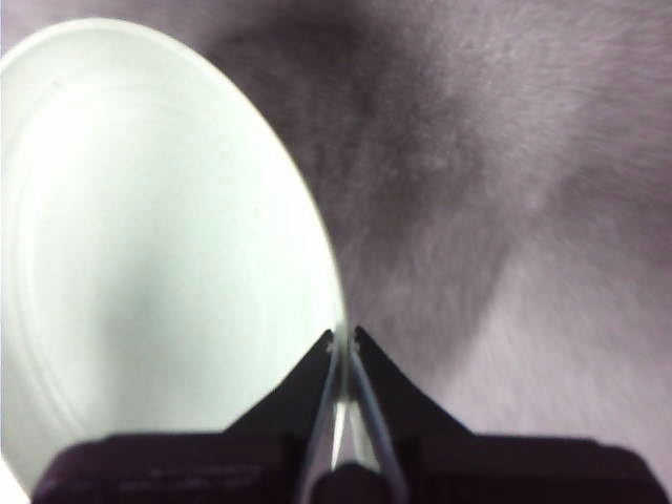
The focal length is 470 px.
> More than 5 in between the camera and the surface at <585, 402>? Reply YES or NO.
YES
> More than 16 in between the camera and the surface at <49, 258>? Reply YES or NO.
NO
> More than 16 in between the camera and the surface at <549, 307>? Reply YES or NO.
NO
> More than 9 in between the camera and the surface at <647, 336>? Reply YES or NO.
NO
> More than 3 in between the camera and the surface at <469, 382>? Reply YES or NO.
YES
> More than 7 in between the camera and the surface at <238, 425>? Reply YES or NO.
NO
